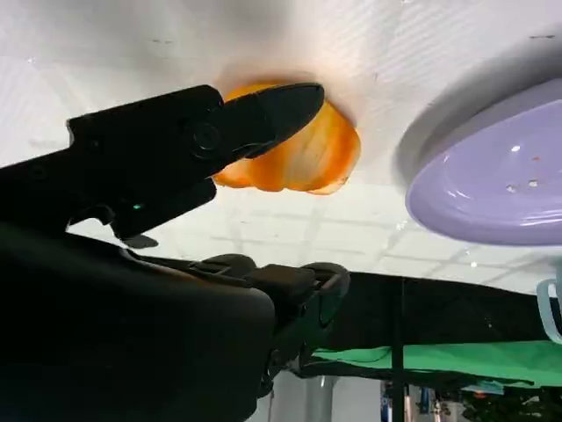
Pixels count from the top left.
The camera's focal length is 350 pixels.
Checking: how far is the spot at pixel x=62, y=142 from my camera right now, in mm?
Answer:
~254 millimetres.
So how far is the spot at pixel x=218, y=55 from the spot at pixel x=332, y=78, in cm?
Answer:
~5.9 centimetres.
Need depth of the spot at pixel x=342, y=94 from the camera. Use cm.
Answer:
~18.7 centimetres.
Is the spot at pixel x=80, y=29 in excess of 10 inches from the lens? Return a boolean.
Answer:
False
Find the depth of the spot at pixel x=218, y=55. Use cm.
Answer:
~17.1 centimetres.
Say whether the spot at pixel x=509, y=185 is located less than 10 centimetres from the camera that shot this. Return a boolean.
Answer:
False
